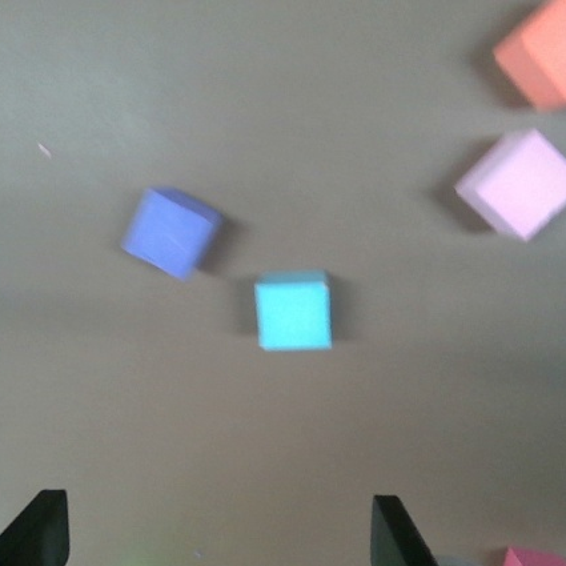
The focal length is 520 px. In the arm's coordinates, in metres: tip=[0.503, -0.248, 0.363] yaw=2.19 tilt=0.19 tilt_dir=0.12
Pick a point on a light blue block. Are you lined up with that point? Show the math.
Light blue block: at (292, 298)
Spot straight below the gripper: (273, 308)
Gap right in the image ≈ 0.017 m
Gap up in the image ≈ 0.009 m
Image right, in the arm's axes = (cos(yaw), sin(yaw)) = (cos(2.19), sin(2.19)) = (-0.580, 0.814)
Image up, in the arm's axes = (-sin(yaw), cos(yaw)) = (-0.814, -0.580)
Move = gap right * image right + gap up * image up = 0.017 * (-0.580, 0.814) + 0.009 * (-0.814, -0.580) = (-0.017, 0.009) m
Goal = tip + move = (0.503, -0.248) + (-0.017, 0.009) = (0.486, -0.239) m
Distance to move = sqrt((-0.017)^2 + 0.009^2) = 0.019 m
Lined up (within 0.02 m)? 0.019 < 0.02, so yes
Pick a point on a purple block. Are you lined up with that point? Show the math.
Purple block: at (173, 227)
Spot straight below the gripper: (273, 308)
Gap right in the image ≈ -0.086 m
Gap up in the image ≈ 0.072 m
Image right, in the arm's axes = (cos(yaw), sin(yaw)) = (cos(2.19), sin(2.19)) = (-0.580, 0.814)
Image up, in the arm's axes = (-sin(yaw), cos(yaw)) = (-0.814, -0.580)
Move = gap right * image right + gap up * image up = -0.086 * (-0.580, 0.814) + 0.072 * (-0.814, -0.580) = (-0.009, -0.112) m
Goal = tip + move = (0.503, -0.248) + (-0.009, -0.112) = (0.494, -0.360) m
Distance to move = sqrt((-0.009)^2 + (-0.112)^2) = 0.112 m
Lined up (within 0.02 m)? 0.112 >= 0.02, so no
